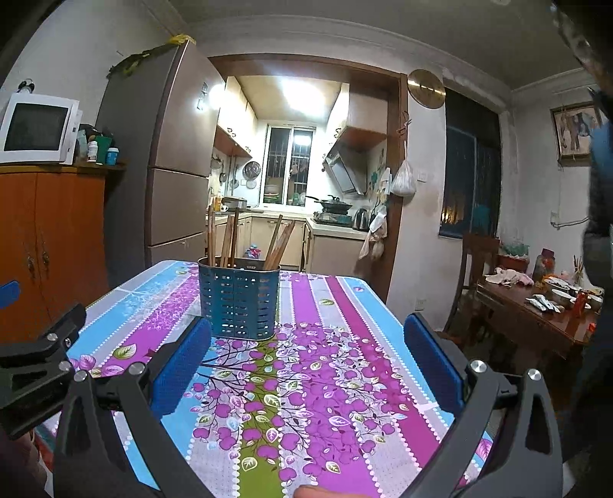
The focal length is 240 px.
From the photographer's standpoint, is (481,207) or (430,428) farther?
(481,207)

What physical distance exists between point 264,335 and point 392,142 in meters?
1.72

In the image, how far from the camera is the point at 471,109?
1.50 m

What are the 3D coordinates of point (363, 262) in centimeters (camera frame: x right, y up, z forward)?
(45.8, -7.8, 192.5)

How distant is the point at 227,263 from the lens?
448mm

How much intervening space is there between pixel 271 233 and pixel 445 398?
3.33 m

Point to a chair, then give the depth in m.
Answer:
(475,268), 1.637 m

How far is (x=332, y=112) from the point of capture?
8.774 ft

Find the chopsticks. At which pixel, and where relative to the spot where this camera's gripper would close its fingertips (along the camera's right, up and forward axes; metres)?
(282,241), offset (-0.051, 0.058, 0.319)

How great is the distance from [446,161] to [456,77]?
35.12 inches

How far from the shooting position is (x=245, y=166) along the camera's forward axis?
3.48 m

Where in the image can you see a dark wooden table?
(536,318)

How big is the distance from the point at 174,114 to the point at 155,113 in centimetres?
9.9

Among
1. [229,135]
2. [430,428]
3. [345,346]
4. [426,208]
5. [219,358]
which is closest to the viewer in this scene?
[430,428]

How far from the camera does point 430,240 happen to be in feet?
5.32

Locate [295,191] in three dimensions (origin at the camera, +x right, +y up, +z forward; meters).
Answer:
(-0.219, 1.025, 3.802)

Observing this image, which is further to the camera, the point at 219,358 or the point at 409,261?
the point at 409,261

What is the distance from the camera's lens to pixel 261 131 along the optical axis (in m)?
3.42

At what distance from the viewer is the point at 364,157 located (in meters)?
2.36

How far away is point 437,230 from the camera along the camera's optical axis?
1.61 m
